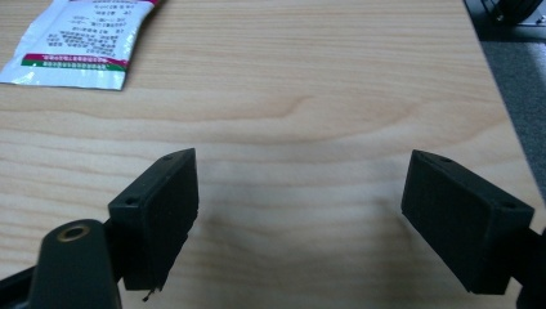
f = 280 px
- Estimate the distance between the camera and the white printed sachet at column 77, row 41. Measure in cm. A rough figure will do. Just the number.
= 15
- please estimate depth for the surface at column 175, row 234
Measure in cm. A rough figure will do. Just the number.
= 8
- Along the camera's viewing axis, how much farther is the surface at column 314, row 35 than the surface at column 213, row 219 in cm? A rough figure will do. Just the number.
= 5
